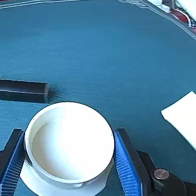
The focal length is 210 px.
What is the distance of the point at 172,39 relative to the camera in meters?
0.382

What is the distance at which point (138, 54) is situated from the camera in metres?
0.322

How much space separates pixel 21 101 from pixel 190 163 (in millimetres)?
191

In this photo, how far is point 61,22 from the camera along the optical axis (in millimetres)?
366

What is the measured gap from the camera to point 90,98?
9.34 inches

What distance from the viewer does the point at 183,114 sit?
0.165 m

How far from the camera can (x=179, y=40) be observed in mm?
384

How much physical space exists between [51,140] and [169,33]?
0.369 meters

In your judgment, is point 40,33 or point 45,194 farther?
point 40,33

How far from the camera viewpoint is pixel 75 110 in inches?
4.95

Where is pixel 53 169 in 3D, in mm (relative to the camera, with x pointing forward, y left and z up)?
(108, 24, -39)

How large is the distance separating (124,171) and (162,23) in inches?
16.31

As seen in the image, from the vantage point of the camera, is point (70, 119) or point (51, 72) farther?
point (51, 72)

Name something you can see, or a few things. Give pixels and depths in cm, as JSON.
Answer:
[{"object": "white cup", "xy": [69, 147], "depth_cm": 11.7}, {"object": "long black box", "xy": [12, 90], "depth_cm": 20.4}, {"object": "blue table", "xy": [71, 44], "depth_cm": 31.2}]

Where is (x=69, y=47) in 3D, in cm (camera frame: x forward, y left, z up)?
(30.6, 4.2, 7.7)

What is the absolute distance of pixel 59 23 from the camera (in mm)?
362

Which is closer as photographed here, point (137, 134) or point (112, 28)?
point (137, 134)

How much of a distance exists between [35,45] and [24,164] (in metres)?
0.226
